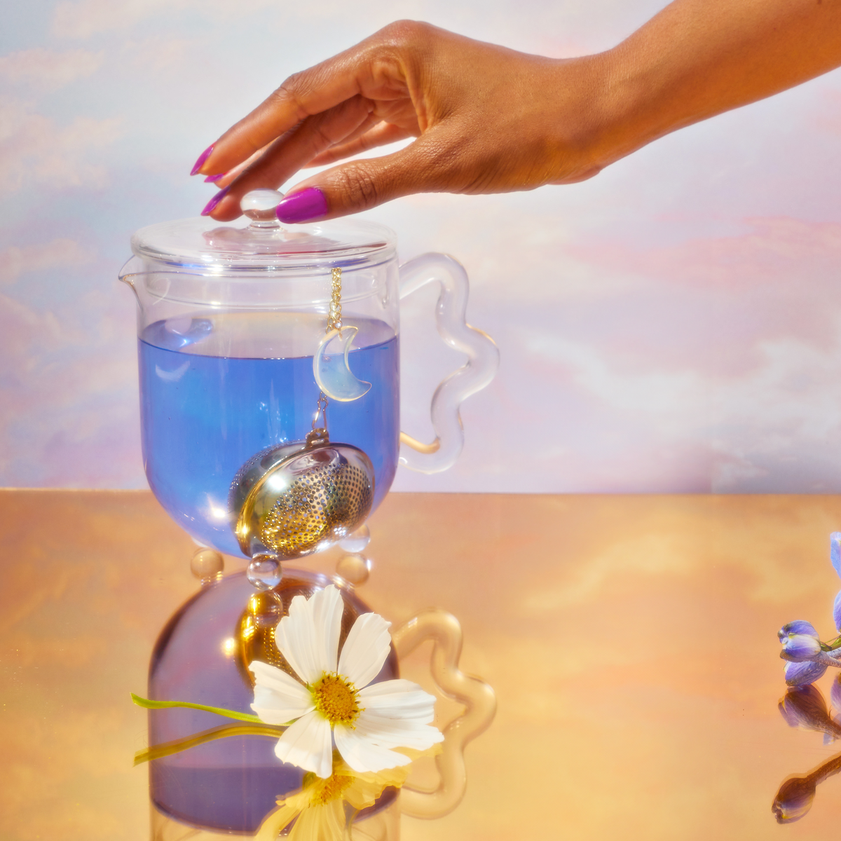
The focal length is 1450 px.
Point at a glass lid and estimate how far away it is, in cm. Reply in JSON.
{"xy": [262, 240], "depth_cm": 55.1}
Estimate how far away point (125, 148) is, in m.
0.697
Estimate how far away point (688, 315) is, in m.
0.725
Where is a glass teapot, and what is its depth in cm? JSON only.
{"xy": [284, 375], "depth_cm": 54.0}
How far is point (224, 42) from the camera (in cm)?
68.6
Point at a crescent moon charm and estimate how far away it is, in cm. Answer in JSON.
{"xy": [338, 367], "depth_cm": 53.7}
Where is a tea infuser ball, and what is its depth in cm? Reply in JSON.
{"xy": [300, 497], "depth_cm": 53.4}
